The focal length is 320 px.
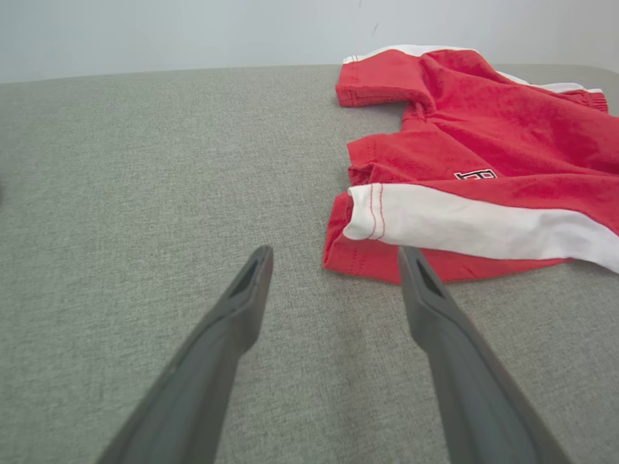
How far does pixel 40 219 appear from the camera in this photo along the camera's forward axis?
0.575ft

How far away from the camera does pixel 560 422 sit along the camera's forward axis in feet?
0.430

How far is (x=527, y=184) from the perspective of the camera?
16.9cm

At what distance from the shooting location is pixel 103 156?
0.693 ft

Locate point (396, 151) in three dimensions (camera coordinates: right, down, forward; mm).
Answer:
(53, -49, 187)

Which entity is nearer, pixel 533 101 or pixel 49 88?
pixel 533 101

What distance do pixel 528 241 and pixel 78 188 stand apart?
25.4cm

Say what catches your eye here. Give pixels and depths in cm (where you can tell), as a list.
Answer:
- garment [520, 167]
- white-striped leg hem [384, 213]: 13.9 cm

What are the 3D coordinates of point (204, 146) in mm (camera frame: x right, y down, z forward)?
(-72, -58, 219)

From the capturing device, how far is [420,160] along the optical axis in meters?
0.188

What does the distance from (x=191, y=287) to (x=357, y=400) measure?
0.089m

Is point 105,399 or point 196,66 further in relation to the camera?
point 196,66

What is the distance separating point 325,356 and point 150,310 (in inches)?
3.15

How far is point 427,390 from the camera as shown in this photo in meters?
0.134

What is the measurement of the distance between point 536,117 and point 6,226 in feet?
1.141

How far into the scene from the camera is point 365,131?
0.792 ft

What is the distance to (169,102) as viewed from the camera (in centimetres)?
26.4

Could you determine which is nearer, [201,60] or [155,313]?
[155,313]
